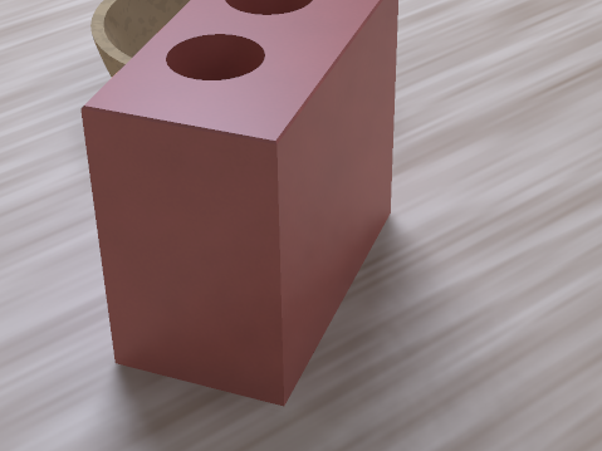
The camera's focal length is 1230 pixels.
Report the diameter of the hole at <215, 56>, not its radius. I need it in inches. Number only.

0.8

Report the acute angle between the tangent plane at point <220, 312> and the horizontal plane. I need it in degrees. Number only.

90

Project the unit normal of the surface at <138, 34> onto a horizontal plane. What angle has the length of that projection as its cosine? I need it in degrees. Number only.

20

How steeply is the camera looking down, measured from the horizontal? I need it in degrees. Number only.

35

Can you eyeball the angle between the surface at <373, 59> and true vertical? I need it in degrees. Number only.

0

